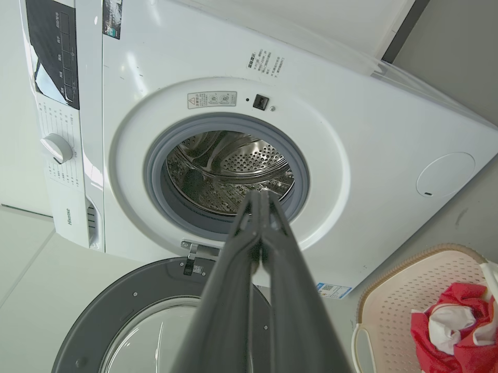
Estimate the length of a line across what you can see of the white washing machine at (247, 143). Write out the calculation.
True size ≈ 82.2 cm
Edges: (36, 104), (465, 184)
Size in pixels = √((465 − 36)² + (184 − 104)²) = 436 px
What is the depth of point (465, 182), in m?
0.511
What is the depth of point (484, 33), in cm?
57.7
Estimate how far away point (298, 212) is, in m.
0.583
